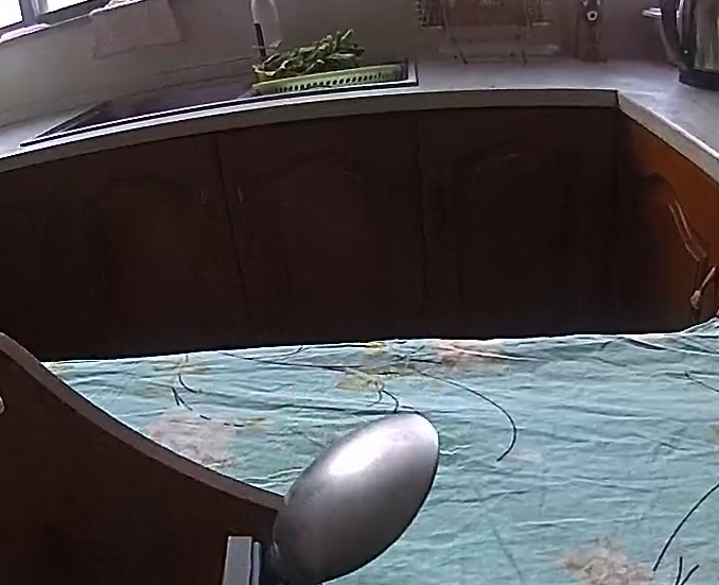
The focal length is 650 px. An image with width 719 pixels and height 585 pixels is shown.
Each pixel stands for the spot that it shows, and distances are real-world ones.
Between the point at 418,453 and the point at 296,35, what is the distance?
155.3 cm

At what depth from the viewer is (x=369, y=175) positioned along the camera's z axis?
1141 mm

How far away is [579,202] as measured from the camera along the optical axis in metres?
1.127

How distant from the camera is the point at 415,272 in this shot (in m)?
1.226

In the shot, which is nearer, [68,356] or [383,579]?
[383,579]

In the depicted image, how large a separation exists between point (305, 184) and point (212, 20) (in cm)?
67.3

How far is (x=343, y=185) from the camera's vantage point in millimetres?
1153

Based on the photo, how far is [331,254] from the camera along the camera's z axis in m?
1.219

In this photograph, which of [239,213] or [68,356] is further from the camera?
[68,356]

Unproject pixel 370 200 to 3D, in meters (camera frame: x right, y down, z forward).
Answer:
(0.022, -0.165, 1.164)

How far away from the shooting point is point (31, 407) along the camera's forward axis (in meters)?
0.127

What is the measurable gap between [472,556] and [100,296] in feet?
3.836

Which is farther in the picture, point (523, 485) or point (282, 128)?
point (282, 128)

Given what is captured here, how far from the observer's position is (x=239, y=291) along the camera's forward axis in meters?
1.267

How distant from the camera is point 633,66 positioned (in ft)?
4.245

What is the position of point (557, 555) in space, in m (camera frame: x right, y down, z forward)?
(0.095, 0.117, 0.275)

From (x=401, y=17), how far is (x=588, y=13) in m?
0.441

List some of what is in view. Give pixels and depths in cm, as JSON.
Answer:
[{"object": "dark wooden holder", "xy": [33, 499], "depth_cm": 13.4}, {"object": "spoon", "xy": [364, 499], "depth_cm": 10.3}]
